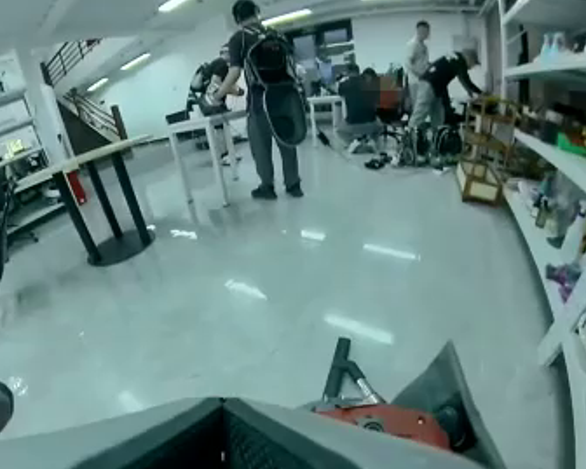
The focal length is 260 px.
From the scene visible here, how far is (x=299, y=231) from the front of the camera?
5.729 feet

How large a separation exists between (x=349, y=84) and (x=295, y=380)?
3517 mm

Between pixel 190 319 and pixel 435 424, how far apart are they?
100.2cm

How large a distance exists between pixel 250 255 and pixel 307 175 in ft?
5.20

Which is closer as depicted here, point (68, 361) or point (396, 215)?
point (68, 361)

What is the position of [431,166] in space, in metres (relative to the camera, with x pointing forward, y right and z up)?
(2.921, 1.551, 0.764)

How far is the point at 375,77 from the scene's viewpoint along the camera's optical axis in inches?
143.56

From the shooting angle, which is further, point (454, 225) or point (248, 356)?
point (454, 225)

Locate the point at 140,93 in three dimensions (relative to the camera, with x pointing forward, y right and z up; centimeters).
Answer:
(471.1, -303.3, 311.7)

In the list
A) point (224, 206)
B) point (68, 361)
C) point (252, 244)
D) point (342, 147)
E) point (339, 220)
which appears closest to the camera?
point (68, 361)

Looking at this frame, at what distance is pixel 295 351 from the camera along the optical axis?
2.994 feet

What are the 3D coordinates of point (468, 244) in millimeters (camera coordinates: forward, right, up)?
(1495, 1031, -38)

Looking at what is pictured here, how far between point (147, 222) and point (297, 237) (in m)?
1.39

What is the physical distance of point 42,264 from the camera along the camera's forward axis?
62.96 inches

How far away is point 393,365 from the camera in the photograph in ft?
2.77

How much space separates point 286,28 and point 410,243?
19.591 feet

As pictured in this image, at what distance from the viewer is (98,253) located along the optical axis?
1532 mm

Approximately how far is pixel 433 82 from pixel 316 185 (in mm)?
2347

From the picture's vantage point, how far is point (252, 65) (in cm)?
181.8

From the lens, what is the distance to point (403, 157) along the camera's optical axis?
9.675 feet

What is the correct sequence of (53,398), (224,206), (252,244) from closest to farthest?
(53,398), (252,244), (224,206)

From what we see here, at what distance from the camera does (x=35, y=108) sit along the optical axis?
2478 millimetres
